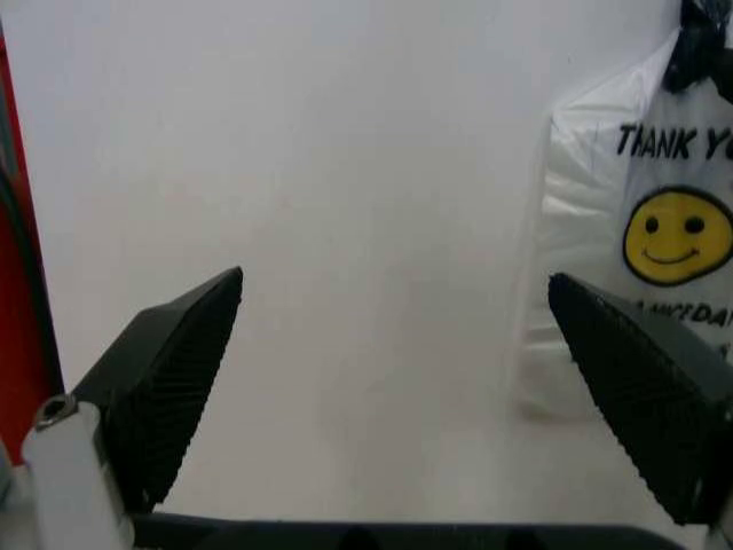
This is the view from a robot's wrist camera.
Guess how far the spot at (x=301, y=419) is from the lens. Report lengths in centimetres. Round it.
52 centimetres
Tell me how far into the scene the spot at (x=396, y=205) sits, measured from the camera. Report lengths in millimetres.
453 millimetres
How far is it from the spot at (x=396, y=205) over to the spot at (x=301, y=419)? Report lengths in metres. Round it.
0.26 metres
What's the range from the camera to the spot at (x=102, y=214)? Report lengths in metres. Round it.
0.48 metres
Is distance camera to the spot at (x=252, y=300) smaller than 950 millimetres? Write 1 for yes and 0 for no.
1
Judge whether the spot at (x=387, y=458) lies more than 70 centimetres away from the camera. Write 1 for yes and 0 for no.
0
